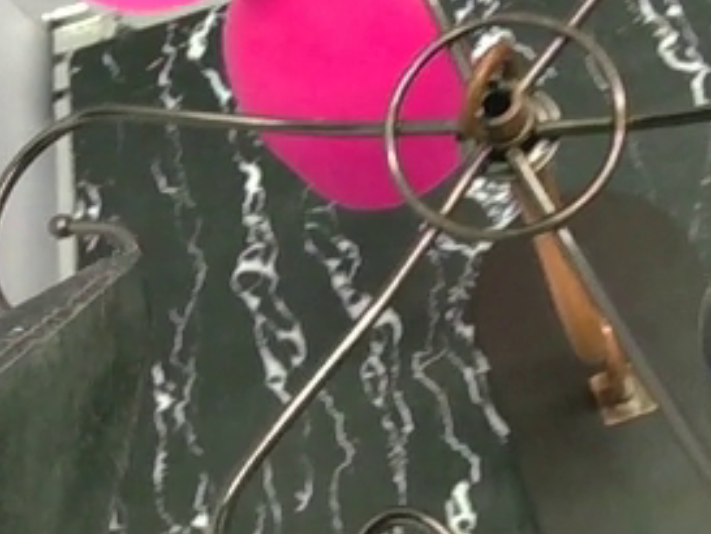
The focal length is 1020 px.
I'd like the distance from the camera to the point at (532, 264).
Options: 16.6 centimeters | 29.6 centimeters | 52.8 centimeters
52.8 centimeters
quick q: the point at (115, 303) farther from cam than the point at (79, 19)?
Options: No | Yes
No
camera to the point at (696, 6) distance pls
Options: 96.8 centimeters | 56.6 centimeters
56.6 centimeters
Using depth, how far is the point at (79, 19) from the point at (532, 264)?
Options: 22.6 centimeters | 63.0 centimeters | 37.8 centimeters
37.8 centimeters
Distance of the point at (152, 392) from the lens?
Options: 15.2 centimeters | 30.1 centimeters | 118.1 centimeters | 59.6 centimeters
59.6 centimeters
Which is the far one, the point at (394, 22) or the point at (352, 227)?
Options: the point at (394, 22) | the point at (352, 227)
the point at (352, 227)
